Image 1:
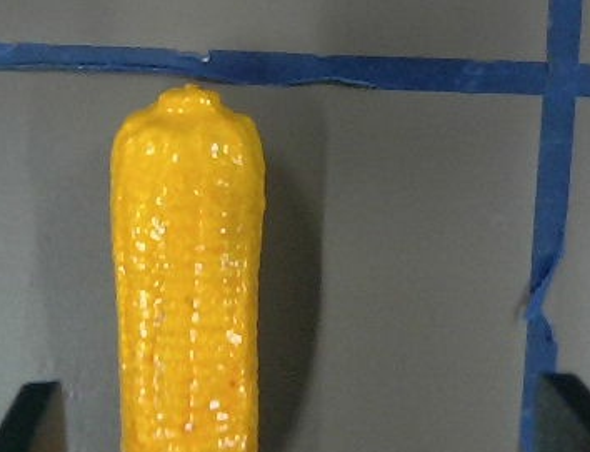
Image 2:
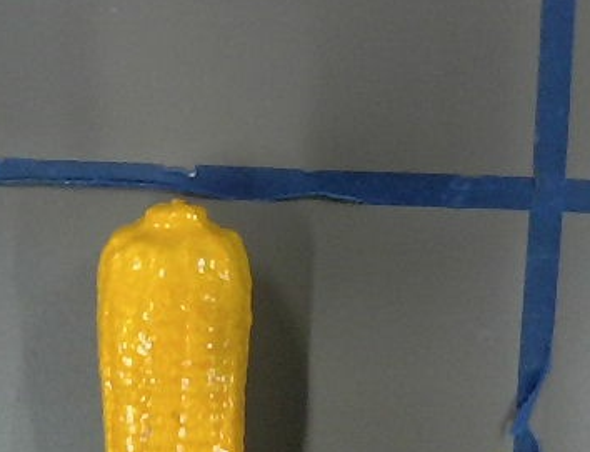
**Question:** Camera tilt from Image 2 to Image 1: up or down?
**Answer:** down

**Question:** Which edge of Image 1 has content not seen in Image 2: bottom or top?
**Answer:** bottom

